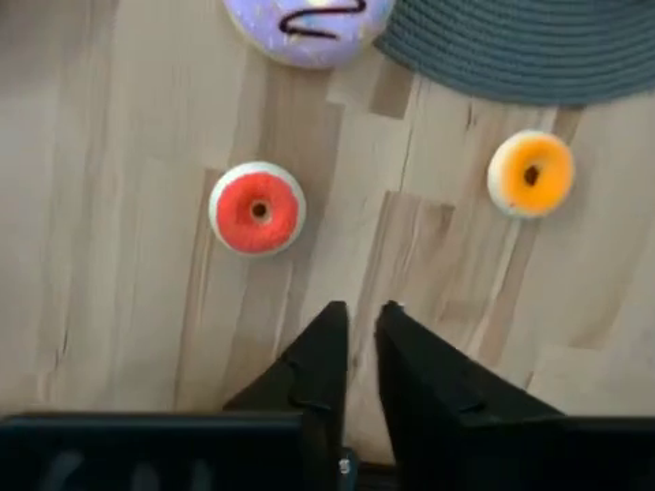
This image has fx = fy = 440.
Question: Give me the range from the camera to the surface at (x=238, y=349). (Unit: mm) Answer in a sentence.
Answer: The z-distance from the camera to the surface at (x=238, y=349) is 272mm.

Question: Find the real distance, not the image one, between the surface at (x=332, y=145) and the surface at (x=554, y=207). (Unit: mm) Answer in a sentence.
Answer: Measured in 3D, the distance from the surface at (x=332, y=145) to the surface at (x=554, y=207) is 134mm.

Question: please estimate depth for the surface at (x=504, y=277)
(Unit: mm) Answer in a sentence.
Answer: The image puts the surface at (x=504, y=277) at a depth of 284mm.

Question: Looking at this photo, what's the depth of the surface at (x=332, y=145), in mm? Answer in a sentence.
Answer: By my estimate, the surface at (x=332, y=145) is 249mm from the camera.

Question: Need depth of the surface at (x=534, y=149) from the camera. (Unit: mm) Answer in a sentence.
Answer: Looking through the camera, the surface at (x=534, y=149) is about 245mm away.

